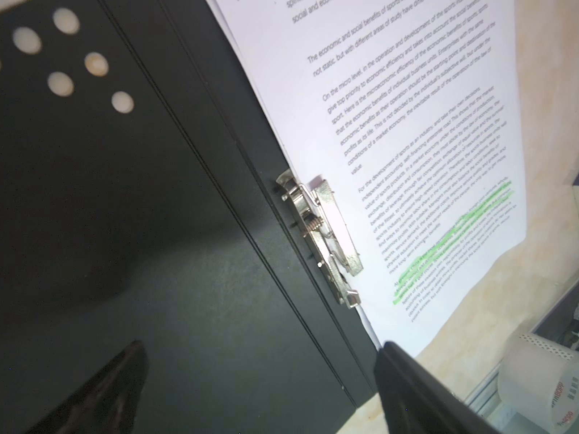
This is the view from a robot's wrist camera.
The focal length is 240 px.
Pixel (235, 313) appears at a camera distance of 14 cm.
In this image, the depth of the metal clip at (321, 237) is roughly 15 cm.
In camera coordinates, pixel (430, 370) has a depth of 27 cm.
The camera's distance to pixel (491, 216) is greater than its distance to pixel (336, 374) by 5 cm.
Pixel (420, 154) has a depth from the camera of 19 cm.
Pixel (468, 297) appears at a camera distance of 27 cm.
